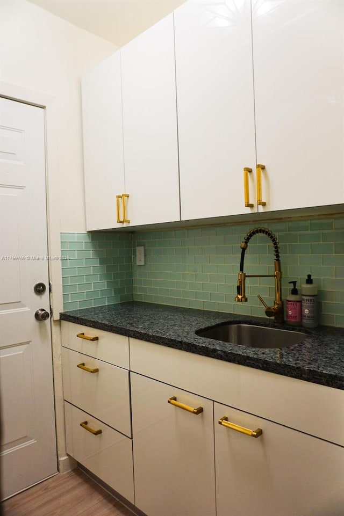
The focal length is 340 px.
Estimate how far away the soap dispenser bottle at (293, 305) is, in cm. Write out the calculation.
Edges: (293, 280), (293, 325)
Real size ≈ 19.8 cm
Size in the image = 325 − 280 = 45 px
Depth = focal length × real size / size in the image = 340 × 19.8 / 45 = 149.6 cm
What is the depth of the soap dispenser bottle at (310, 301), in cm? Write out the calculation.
Edges: (309, 274), (310, 328)
Real size ≈ 23.4 cm
Size in the image = √((310 − 309)² + (328 − 274)²) = 54 px
Depth = focal length × real size / size in the image = 340 × 23.4 / 54 = 147.3 cm
